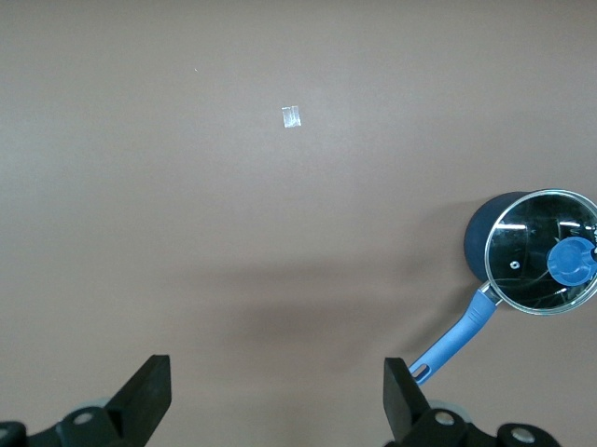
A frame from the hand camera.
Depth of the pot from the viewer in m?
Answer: 0.492
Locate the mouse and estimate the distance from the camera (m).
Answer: no mouse in this image
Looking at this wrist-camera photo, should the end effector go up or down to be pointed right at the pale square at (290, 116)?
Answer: up
